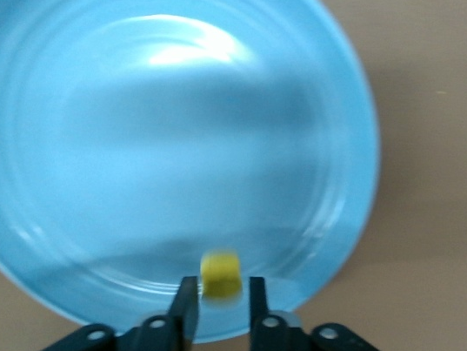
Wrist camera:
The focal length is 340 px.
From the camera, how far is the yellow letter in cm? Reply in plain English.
The yellow letter is at a depth of 15 cm.
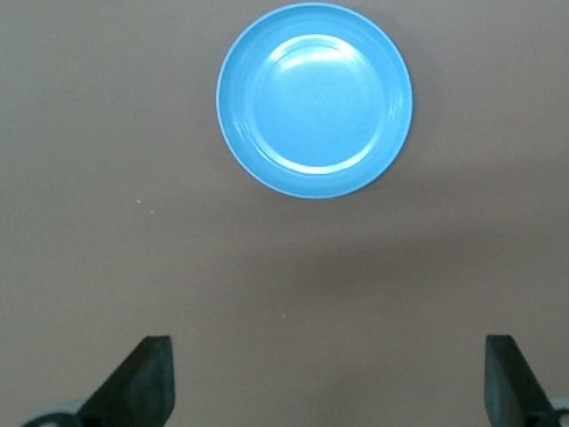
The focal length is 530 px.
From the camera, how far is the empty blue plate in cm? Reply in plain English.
The empty blue plate is at a depth of 55 cm.
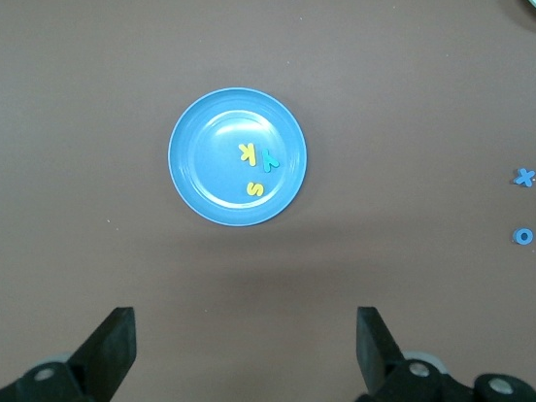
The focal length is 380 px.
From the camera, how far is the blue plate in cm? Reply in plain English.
The blue plate is at a depth of 55 cm.
